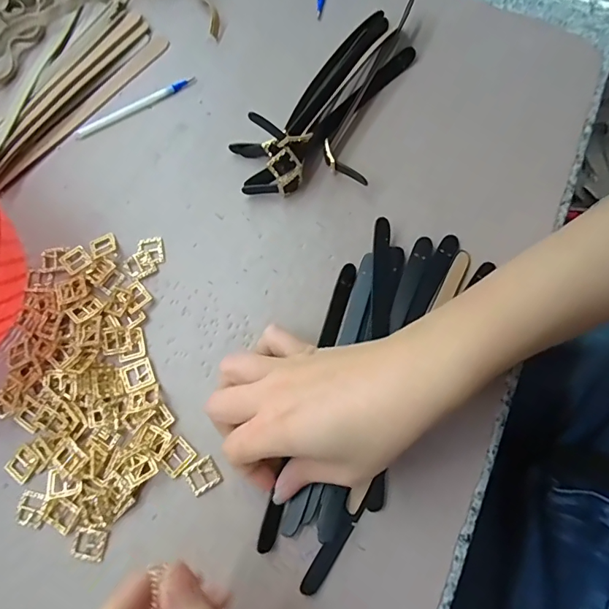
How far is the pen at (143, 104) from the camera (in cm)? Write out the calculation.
Opposite edges: (76, 135), (195, 79)
Physical size across the line of sight ~ 11.0 cm
Size in pixels = sqrt((195 - 76)**2 + (135 - 79)**2) = 132 px
Focal length ~ 430 px
Depth = focal length * physical size / size in pixels = 430 * 11.0 / 132 = 35.8 cm
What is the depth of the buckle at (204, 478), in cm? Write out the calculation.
Opposite edges: (188, 485), (217, 466)
Physical size across the line of sight ~ 2.3 cm
Size in pixels = sqrt((217 - 188)**2 + (485 - 466)**2) = 35 px
Depth = focal length * physical size / size in pixels = 430 * 2.3 / 35 = 28.3 cm
